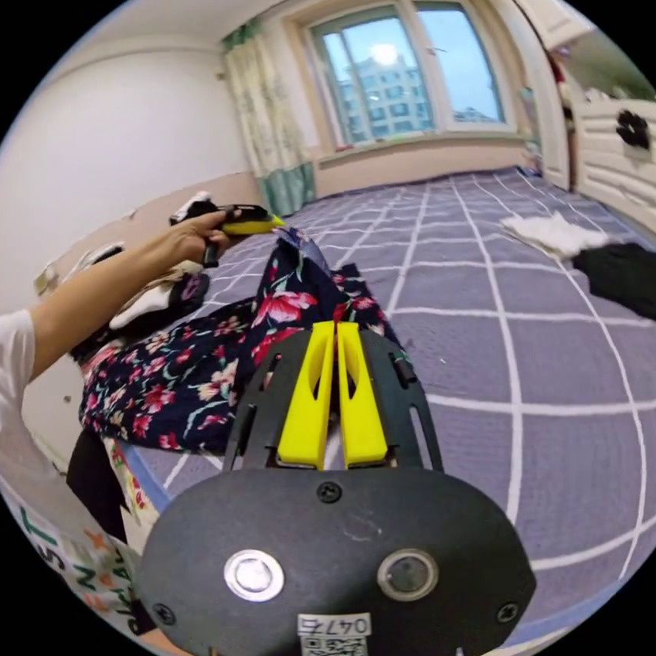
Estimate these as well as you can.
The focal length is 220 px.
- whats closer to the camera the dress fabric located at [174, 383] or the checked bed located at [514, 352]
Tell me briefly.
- I'd say the checked bed.
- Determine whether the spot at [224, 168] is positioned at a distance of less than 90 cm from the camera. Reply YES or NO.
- NO
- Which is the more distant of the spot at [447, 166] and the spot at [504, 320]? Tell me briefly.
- I'd go with the spot at [447, 166].
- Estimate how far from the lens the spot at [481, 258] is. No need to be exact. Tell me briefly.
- Estimated at 48 cm.
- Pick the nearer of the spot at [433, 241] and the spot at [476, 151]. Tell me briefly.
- It's the spot at [433, 241].
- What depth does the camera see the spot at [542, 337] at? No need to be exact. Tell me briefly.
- Somewhere near 25 cm.
